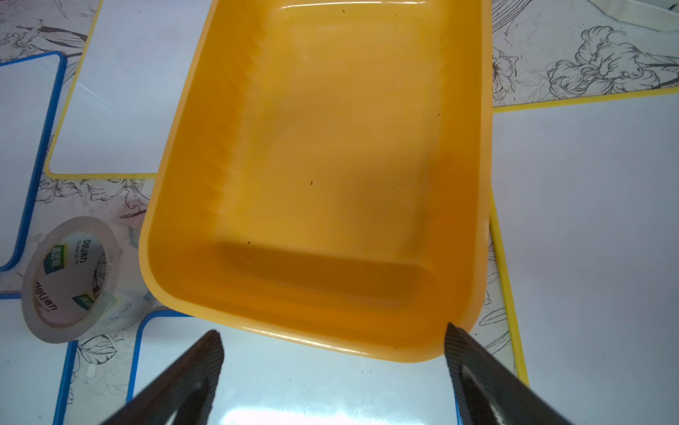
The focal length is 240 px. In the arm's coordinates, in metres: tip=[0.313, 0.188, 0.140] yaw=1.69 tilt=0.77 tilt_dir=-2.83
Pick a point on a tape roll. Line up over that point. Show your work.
Tape roll: pixel (76, 300)
Spot straight below the gripper: (360, 311)
Error right in the picture ~ -0.287 m
Error up in the picture ~ 0.005 m
Picture right, in the arm's axes = (cos(yaw), sin(yaw)) = (cos(1.69), sin(1.69)) = (-0.119, 0.993)
Picture up, in the arm's axes = (-sin(yaw), cos(yaw)) = (-0.993, -0.119)
Move = error right * picture right + error up * picture up = -0.287 * (-0.119, 0.993) + 0.005 * (-0.993, -0.119) = (0.029, -0.286) m
New position = tip + move = (0.313, 0.188) + (0.029, -0.286) = (0.342, -0.098) m
Length of the move = sqrt(0.029**2 + (-0.286)**2) = 0.287 m
Already lined up (within 0.02 m)? 0.287 >= 0.02, so no
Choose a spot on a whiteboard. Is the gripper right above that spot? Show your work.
Whiteboard: pixel (585, 170)
Spot straight below the gripper: (360, 311)
Error right in the picture ~ 0.207 m
Error up in the picture ~ 0.115 m
Picture right, in the arm's axes = (cos(yaw), sin(yaw)) = (cos(1.69), sin(1.69)) = (-0.119, 0.993)
Picture up, in the arm's axes = (-sin(yaw), cos(yaw)) = (-0.993, -0.119)
Move = error right * picture right + error up * picture up = 0.207 * (-0.119, 0.993) + 0.115 * (-0.993, -0.119) = (-0.139, 0.192) m
New position = tip + move = (0.313, 0.188) + (-0.139, 0.192) = (0.174, 0.380) m
Length of the move = sqrt((-0.139)**2 + 0.192**2) = 0.237 m
Lined up (within 0.02 m)? 0.237 >= 0.02, so no
